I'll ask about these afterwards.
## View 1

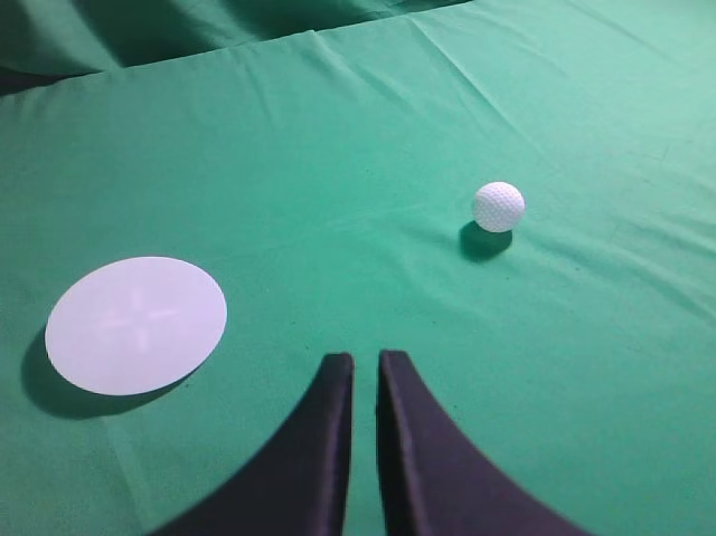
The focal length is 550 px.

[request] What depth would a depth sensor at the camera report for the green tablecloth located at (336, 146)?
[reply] The camera's distance to the green tablecloth located at (336, 146) comes out to 539 mm.
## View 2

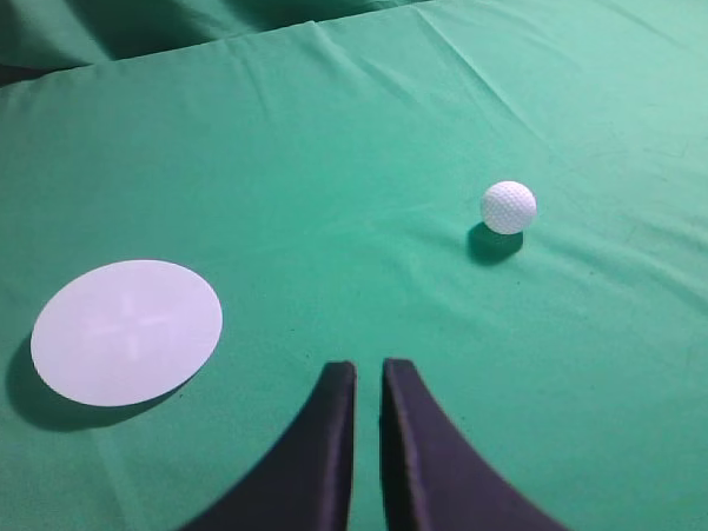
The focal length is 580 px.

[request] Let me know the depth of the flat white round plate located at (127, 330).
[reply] The camera's distance to the flat white round plate located at (127, 330) comes out to 394 mm.
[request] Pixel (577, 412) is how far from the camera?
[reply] The range from the camera to pixel (577, 412) is 342 mm.
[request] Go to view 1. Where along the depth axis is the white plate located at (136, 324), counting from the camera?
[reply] The camera's distance to the white plate located at (136, 324) comes out to 390 mm.
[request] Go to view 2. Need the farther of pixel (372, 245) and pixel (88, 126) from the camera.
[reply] Of pixel (372, 245) and pixel (88, 126), the camera is farther from pixel (88, 126).
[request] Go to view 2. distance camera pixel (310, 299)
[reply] In camera coordinates, pixel (310, 299) has a depth of 411 mm.
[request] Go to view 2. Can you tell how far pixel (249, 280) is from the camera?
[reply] Pixel (249, 280) sits 426 mm from the camera.
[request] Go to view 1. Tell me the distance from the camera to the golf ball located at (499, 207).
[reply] Seen from the camera, the golf ball located at (499, 207) lies at a depth of 419 mm.
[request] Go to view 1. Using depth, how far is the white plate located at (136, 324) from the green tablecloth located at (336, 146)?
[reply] The 3D distance between the white plate located at (136, 324) and the green tablecloth located at (336, 146) comes to 254 mm.
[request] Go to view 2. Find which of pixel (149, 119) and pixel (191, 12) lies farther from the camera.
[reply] Comparing how far pixel (149, 119) and pixel (191, 12) are from the camera, the farther is pixel (191, 12).
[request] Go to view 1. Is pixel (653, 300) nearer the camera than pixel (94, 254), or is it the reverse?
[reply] Of pixel (94, 254) and pixel (653, 300), the one nearer the lens is pixel (653, 300).
